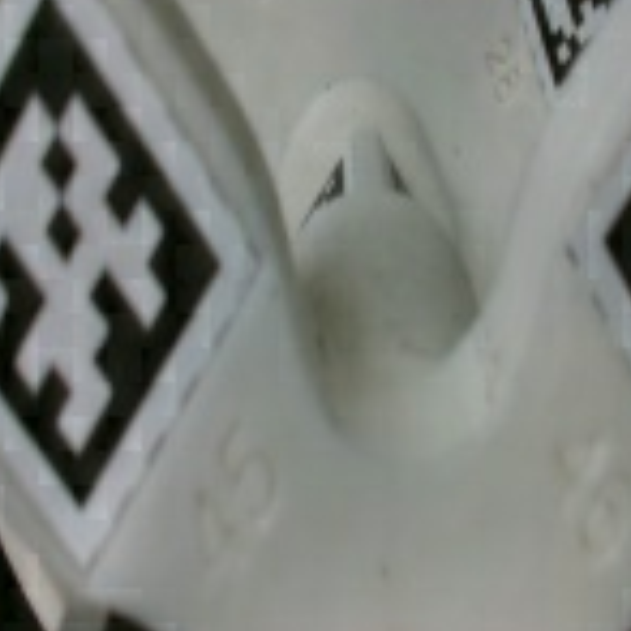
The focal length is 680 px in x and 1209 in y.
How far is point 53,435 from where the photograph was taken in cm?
6.7

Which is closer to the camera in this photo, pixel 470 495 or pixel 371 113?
pixel 470 495

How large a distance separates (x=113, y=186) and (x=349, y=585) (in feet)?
0.108

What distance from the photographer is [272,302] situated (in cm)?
6.4

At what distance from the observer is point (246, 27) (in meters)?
0.165

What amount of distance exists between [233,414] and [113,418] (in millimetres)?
11

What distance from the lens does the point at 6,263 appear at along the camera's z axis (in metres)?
0.062

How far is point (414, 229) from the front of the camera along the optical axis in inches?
4.26

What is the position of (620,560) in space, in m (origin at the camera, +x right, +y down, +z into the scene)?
(0.032, 0.014, 0.070)

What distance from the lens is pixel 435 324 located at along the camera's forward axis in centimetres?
9.0

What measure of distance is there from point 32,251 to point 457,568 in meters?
0.045

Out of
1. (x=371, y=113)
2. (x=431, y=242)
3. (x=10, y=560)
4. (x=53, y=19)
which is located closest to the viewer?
(x=53, y=19)

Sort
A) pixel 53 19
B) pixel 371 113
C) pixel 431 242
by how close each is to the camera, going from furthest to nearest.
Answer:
pixel 371 113 → pixel 431 242 → pixel 53 19

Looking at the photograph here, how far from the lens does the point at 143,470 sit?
0.068 metres

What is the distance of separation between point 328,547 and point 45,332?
3.0 centimetres

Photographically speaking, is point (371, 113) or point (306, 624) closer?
point (306, 624)

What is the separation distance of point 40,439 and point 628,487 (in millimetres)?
58

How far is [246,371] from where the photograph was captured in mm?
66

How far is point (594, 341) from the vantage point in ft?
0.211

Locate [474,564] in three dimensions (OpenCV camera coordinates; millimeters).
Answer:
(17, 15, 71)

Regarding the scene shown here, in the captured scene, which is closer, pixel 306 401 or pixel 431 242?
pixel 306 401

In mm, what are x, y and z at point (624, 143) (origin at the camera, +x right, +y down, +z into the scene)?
(28, -9, 59)
